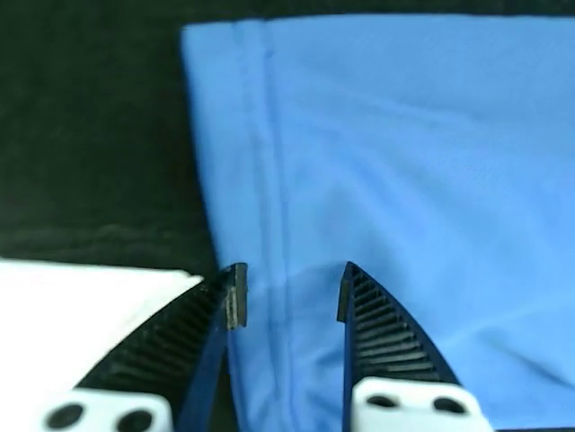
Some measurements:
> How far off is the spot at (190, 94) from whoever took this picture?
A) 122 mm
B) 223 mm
A
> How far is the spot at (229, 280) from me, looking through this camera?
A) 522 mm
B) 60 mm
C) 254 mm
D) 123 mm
D
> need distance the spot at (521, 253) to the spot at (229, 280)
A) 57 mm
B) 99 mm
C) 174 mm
B
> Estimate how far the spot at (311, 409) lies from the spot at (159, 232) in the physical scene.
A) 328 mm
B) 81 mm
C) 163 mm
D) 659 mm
B
